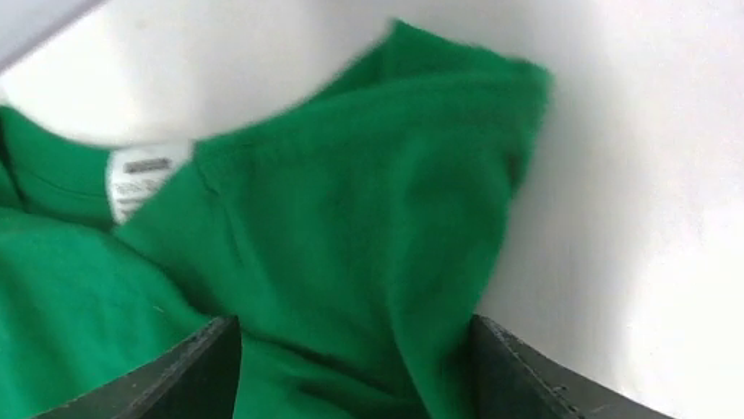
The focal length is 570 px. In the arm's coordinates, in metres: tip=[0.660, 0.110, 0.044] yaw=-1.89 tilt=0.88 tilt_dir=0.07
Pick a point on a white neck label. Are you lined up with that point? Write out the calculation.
White neck label: at (149, 179)
Spot straight below the gripper: (386, 305)
Offset right in the picture: about -0.099 m
Offset up in the picture: about 0.040 m
Picture right, in the arm's axes = (cos(yaw), sin(yaw)) = (cos(-1.89), sin(-1.89)) = (-0.314, -0.949)
Picture up, in the arm's axes = (-sin(yaw), cos(yaw)) = (0.949, -0.314)
Move = offset right * picture right + offset up * picture up = -0.099 * (-0.314, -0.949) + 0.040 * (0.949, -0.314) = (0.069, 0.081) m
Target = tip + move = (0.660, 0.110) + (0.069, 0.081) = (0.729, 0.191) m
Length of the move = sqrt(0.069^2 + 0.081^2) = 0.106 m
Lined up (within 0.02 m)? 0.106 >= 0.02, so no
